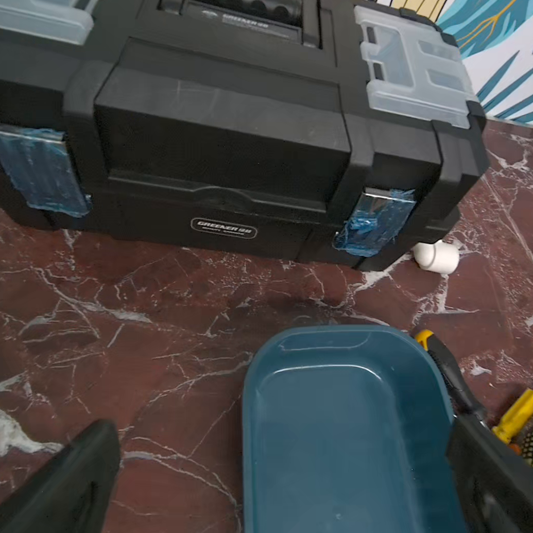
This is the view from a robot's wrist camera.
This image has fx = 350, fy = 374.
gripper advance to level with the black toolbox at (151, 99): 165 millimetres.
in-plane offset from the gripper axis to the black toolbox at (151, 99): 81 millimetres to the left, then 62 millimetres up.
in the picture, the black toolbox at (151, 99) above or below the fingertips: Above.
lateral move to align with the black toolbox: 81 millimetres to the left.
